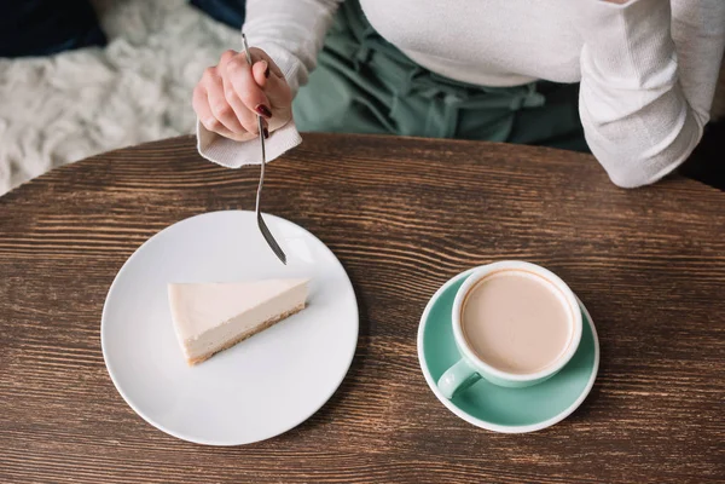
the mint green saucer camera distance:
0.828 metres
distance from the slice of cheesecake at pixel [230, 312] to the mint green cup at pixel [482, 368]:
0.213 metres
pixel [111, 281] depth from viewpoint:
0.895 metres
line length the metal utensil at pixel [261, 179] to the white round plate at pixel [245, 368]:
0.161 metres
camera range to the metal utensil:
0.902 metres
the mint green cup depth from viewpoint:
0.793 metres
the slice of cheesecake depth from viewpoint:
0.866 metres
